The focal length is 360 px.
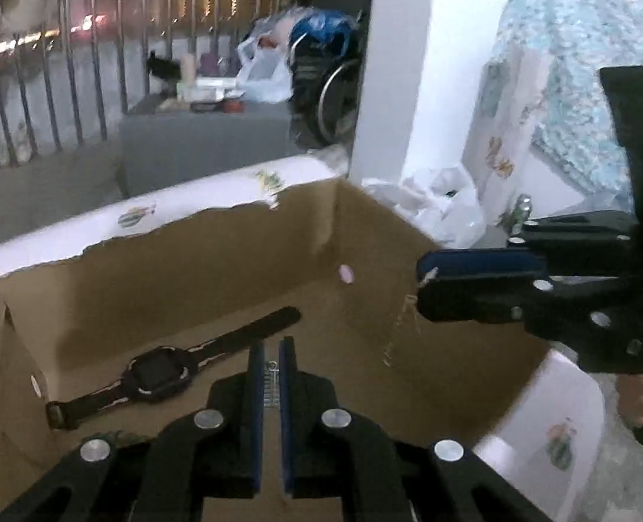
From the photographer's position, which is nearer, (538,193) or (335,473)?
(335,473)

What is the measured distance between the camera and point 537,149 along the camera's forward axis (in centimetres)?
137.5

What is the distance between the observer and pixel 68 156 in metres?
1.592

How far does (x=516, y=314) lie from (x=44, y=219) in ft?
5.265

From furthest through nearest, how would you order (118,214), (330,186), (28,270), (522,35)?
(522,35)
(118,214)
(330,186)
(28,270)

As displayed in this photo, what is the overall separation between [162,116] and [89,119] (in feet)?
3.760

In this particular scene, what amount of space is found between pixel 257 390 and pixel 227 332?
21.9cm

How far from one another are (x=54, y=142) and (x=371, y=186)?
1761 millimetres

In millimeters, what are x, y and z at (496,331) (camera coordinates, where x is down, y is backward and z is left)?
(44, -211, -114)

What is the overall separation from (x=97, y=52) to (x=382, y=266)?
2095mm

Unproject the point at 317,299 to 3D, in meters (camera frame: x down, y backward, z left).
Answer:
(0.037, -0.343, 0.004)

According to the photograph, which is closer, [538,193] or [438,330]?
[438,330]

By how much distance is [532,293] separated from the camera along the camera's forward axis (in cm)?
11.4

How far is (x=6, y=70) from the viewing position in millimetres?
1155

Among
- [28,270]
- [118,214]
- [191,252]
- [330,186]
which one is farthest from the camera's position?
[118,214]

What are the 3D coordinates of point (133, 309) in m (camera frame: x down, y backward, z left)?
(0.037, -0.246, 0.141)

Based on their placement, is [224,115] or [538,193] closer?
[224,115]

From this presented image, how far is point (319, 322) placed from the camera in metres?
0.323

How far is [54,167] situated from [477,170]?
6.897ft

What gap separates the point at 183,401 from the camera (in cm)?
24.1

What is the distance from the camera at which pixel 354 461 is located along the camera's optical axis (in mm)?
65

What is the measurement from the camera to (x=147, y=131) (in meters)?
0.985

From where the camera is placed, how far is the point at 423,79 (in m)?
1.144
